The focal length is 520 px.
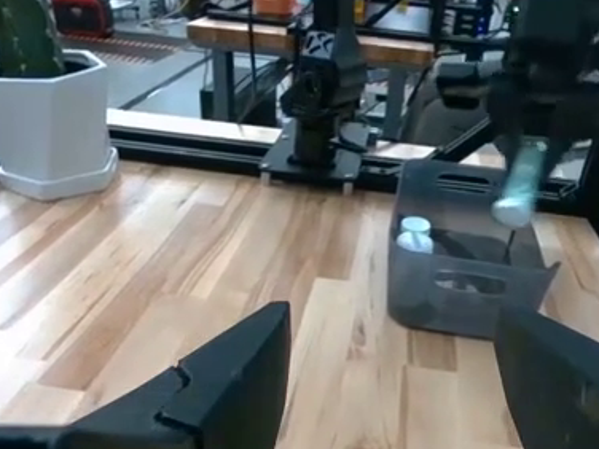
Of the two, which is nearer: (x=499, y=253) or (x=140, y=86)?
(x=499, y=253)

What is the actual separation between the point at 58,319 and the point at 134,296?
0.204 ft

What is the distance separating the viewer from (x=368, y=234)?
584 mm

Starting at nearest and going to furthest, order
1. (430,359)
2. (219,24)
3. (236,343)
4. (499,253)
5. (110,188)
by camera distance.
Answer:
(236,343)
(430,359)
(499,253)
(110,188)
(219,24)

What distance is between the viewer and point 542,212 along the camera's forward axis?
645mm

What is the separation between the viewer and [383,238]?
0.58m

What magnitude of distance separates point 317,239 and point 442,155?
203 millimetres

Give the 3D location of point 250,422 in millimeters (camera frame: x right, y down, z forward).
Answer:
(-7, 30, 79)

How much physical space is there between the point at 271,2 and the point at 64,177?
1.53 meters

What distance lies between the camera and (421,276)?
0.41 metres

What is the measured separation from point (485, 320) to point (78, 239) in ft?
1.36

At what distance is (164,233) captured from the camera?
57.5cm

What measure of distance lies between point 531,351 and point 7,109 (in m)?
0.61

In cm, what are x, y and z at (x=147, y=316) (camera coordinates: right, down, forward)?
(-12.9, 7.9, 45.5)

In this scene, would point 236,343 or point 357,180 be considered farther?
point 357,180

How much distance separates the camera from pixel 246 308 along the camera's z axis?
1.535ft

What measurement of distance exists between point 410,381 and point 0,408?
11.41 inches

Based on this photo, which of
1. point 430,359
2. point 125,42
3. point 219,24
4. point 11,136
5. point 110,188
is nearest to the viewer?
point 430,359

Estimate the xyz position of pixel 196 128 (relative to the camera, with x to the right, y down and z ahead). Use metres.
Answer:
(-0.155, -0.148, 0.821)

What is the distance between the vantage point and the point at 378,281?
506mm

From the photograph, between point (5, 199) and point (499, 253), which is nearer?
point (499, 253)

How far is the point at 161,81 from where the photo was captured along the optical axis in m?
3.88

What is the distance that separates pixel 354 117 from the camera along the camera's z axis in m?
0.69
